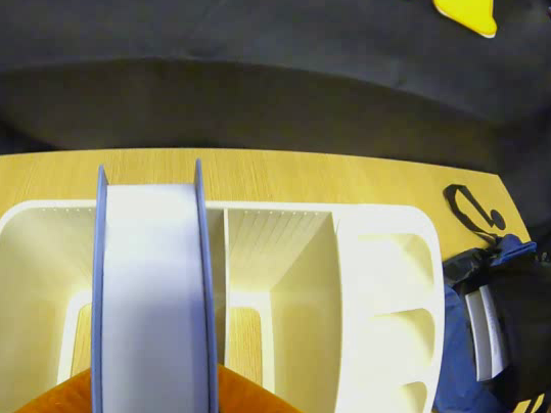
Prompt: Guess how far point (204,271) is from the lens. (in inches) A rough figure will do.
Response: 5 inches

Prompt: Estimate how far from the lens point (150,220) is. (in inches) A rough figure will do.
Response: 5 inches

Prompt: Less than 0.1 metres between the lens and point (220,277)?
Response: No

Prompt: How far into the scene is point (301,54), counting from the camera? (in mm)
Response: 408 millimetres

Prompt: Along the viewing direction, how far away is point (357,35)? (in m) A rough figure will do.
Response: 0.39 metres

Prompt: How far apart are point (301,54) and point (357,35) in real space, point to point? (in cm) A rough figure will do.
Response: 9 centimetres

